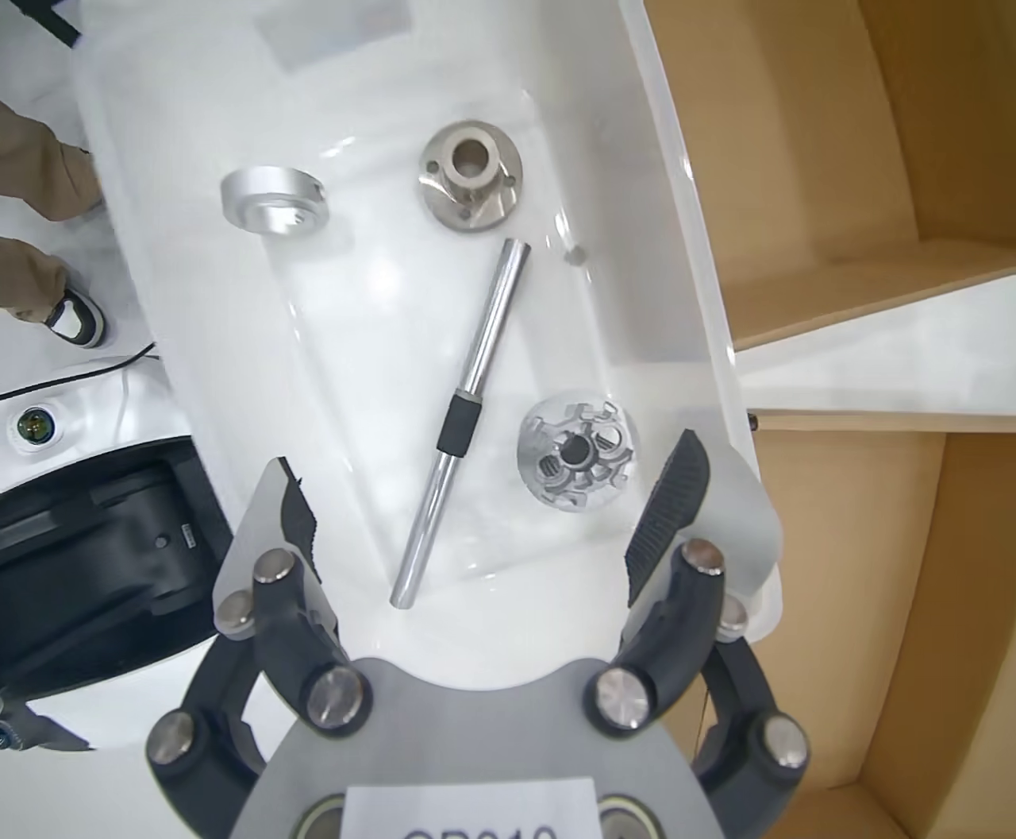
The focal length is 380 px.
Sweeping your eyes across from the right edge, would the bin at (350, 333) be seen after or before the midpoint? After.
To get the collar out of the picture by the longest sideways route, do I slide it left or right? Right.
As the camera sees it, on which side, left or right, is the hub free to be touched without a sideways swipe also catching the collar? Right.
